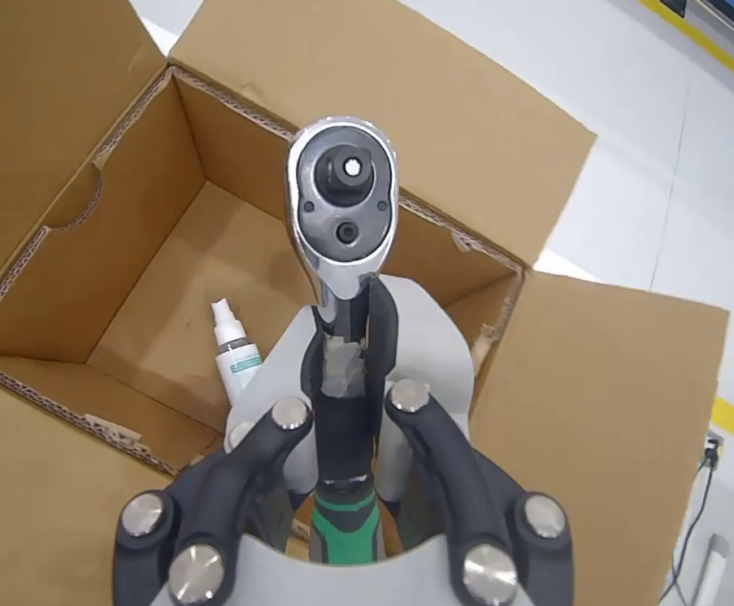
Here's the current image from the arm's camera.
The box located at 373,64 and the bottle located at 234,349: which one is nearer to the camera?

It looks like the box is nearer.

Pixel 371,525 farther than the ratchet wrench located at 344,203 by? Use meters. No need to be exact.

0.03 meters.

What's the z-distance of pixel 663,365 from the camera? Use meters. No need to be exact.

Roughly 0.24 meters.

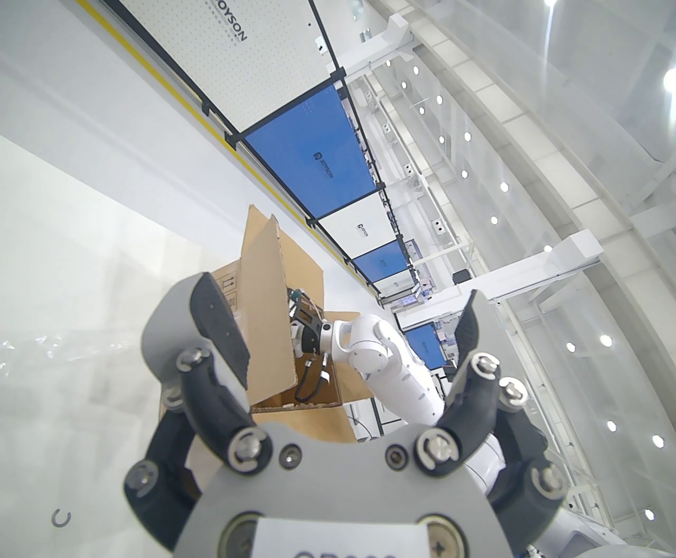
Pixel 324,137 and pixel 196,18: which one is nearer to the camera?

It looks like pixel 196,18 is nearer.

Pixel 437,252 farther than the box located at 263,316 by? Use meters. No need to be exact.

6.58 meters.

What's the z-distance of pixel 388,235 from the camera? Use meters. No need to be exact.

Roughly 4.25 meters.

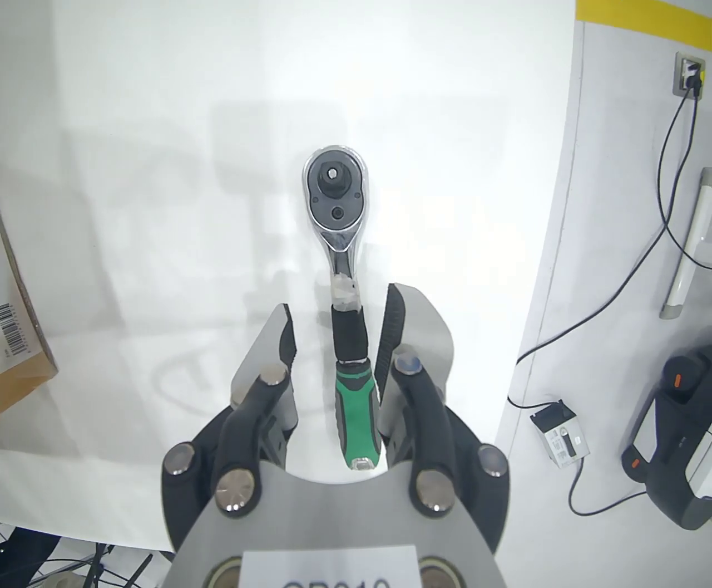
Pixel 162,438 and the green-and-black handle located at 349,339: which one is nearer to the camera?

It looks like the green-and-black handle located at 349,339 is nearer.

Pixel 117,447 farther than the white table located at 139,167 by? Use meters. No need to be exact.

0.07 meters.

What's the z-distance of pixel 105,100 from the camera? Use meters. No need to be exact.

Roughly 0.13 meters.

